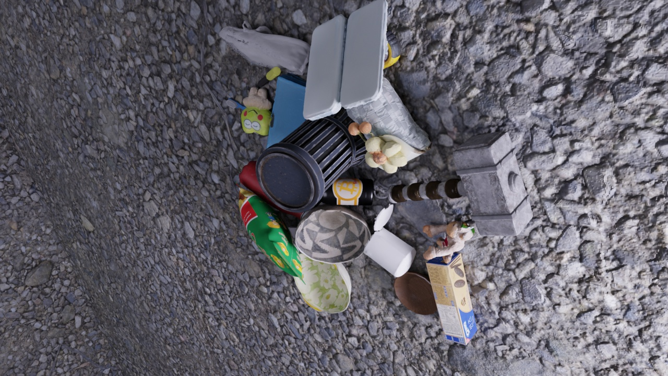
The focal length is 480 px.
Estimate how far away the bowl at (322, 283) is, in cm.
127.2
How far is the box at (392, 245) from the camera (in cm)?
105.8
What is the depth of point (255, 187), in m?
1.188
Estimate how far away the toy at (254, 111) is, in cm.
115.6
